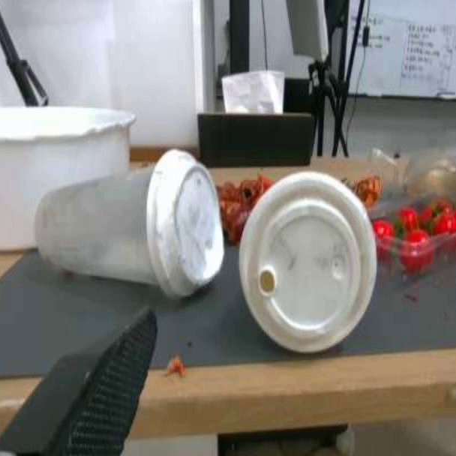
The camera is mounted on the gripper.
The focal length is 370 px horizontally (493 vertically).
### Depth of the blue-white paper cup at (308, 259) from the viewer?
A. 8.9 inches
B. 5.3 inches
A

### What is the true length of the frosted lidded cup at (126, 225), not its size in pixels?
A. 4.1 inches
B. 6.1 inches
B

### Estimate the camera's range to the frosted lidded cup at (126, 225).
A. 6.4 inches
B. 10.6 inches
B

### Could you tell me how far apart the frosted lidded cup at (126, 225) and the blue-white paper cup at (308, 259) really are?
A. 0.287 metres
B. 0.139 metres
B

